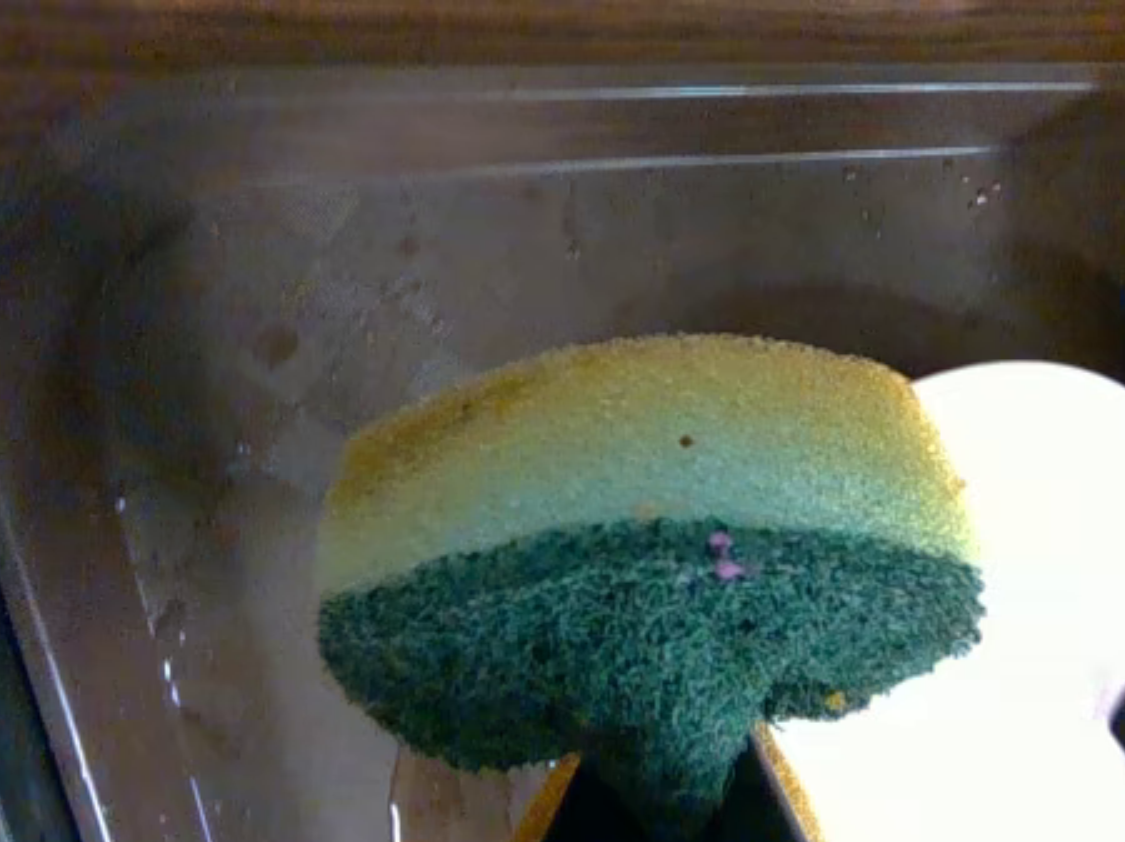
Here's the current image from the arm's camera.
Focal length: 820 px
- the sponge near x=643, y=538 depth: 6 centimeters
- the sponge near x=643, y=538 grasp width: 4 centimeters
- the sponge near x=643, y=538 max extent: 6 centimeters
